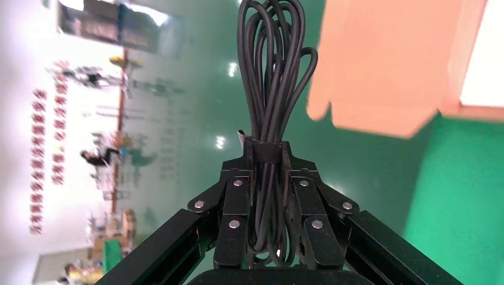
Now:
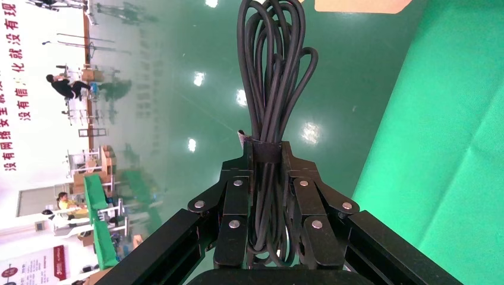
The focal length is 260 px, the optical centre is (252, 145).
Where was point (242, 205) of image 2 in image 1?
on the gripper
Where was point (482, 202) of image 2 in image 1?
out of view
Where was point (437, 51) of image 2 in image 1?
[450, 163]
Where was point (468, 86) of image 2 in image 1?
[487, 198]
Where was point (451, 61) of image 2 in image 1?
[465, 173]
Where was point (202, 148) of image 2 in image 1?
hidden
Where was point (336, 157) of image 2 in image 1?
hidden
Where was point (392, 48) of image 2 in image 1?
[407, 155]
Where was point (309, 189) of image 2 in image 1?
on the gripper
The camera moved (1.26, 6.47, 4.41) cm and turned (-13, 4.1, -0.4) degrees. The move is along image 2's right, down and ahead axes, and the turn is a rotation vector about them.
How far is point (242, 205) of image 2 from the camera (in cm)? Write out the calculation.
Same point in image 1: it moves with the camera, so can't triangulate
Estimated depth: about 10.5 cm
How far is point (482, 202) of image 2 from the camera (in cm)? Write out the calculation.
Same point in image 1: out of view, so can't triangulate
Estimated depth: about 31.6 cm
